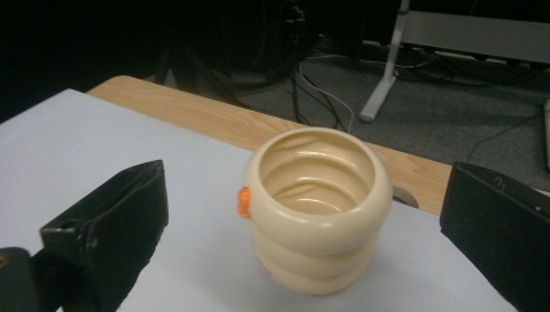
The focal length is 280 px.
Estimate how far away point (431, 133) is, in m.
1.289
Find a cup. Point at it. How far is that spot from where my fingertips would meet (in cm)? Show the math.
Where the fingertips would meet: pixel (296, 172), depth ≈ 11.2 cm
Cup: pixel (315, 191), depth ≈ 23.9 cm
Forward = object depth - fingertip depth = 23.9 - 11.2 = 12.7 cm
Right of the fingertips ≈ 2.6 cm
Down from the fingertips ≈ 2.4 cm
Total distance = √(forward² + right² + down²) = √(12.7² + 2.6² + 2.4²) = 13.2 cm
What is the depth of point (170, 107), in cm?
47.0
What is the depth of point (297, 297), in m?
0.225
